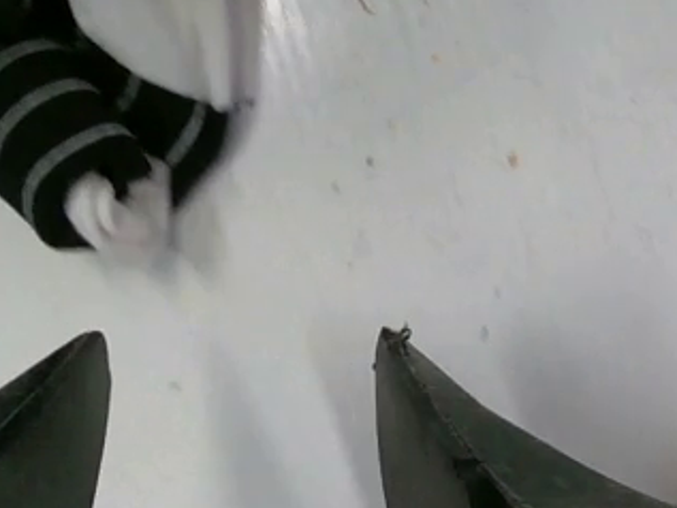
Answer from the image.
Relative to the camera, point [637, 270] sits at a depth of 0.184 m.
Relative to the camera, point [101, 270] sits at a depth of 0.219 m.
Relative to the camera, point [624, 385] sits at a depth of 0.189 m.
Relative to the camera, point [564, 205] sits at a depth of 0.186 m.
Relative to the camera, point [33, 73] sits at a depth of 0.187 m.
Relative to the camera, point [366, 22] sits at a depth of 0.190 m.
